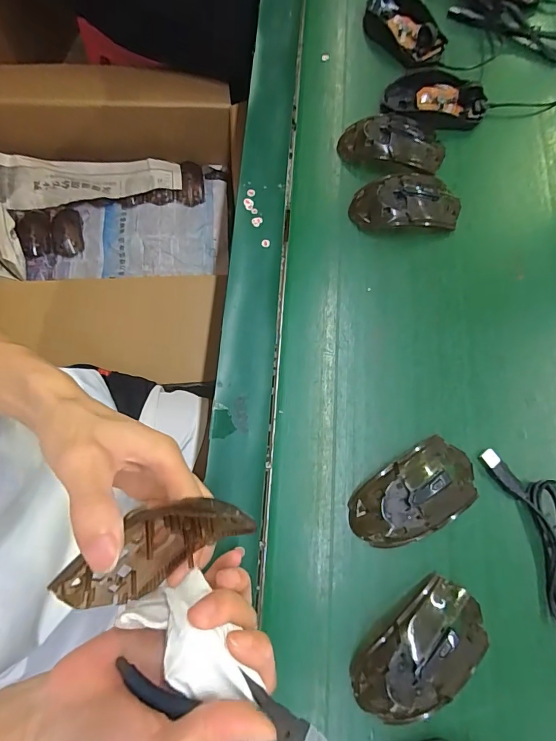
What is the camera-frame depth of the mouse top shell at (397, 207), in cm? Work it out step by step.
Edge pixels: (348, 207), (460, 205)
True span across the view: about 11.2 cm
Span in pixels = sqrt((460 - 348)^2 + (207 - 205)^2) = 112 px
Focal length: about 390 px
Depth = focal length * true span / span in pixels = 390 * 11.2 / 112 = 39.0 cm
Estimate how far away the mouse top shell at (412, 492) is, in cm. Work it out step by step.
Edge pixels: (355, 535), (468, 457)
True span across the view: about 11.0 cm
Span in pixels = sqrt((468 - 355)^2 + (535 - 457)^2) = 137 px
Depth = focal length * true span / span in pixels = 390 * 11.0 / 137 = 31.3 cm
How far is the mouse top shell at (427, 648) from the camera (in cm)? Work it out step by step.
Edge pixels: (364, 711), (475, 599)
True span across the view: about 11.5 cm
Span in pixels = sqrt((475 - 364)^2 + (711 - 599)^2) = 158 px
Depth = focal length * true span / span in pixels = 390 * 11.5 / 158 = 28.4 cm
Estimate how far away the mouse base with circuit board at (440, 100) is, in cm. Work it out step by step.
Edge pixels: (386, 86), (482, 118)
True span across the view: about 11.2 cm
Span in pixels = sqrt((482 - 386)^2 + (118 - 86)^2) = 101 px
Depth = focal length * true span / span in pixels = 390 * 11.2 / 101 = 43.2 cm
